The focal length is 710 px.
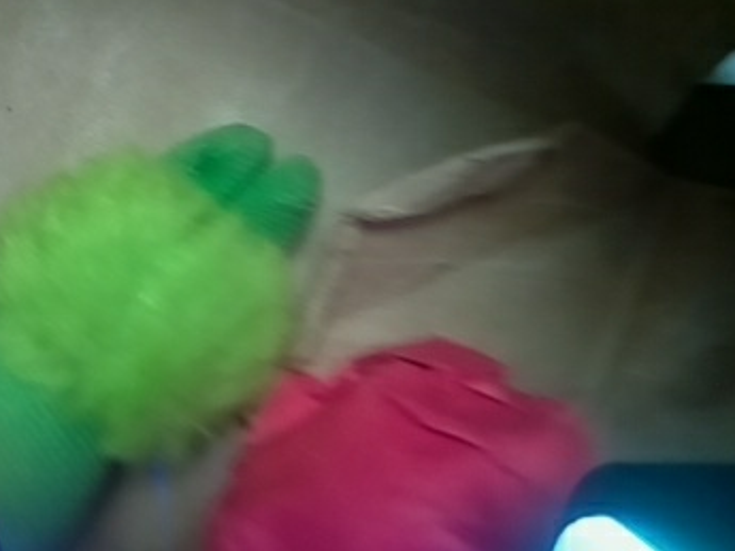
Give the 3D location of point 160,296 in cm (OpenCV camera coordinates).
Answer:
(-2.7, 0.3, 8.9)

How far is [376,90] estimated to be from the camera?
0.13 meters

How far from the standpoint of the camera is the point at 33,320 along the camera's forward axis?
8.5 centimetres

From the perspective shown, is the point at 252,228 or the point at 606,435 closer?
the point at 252,228

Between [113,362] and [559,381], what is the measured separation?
0.259ft

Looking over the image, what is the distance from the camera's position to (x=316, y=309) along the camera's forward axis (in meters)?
0.11

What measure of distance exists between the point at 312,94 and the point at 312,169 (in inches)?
0.74

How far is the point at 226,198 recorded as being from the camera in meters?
0.10

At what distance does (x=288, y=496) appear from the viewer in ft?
0.28

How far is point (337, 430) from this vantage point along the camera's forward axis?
0.301ft

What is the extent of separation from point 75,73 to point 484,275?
0.08m

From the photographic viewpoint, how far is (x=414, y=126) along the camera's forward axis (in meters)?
0.13

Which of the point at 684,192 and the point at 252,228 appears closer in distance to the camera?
the point at 252,228

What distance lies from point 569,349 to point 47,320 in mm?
89

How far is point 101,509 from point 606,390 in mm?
90

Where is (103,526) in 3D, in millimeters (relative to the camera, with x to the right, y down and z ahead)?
(-44, 43, 112)

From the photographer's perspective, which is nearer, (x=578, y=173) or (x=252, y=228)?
(x=252, y=228)

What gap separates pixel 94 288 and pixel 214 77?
0.166ft

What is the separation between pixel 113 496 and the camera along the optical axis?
4.43 inches

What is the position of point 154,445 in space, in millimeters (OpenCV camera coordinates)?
(-29, 24, 94)

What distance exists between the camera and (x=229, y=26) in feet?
0.40
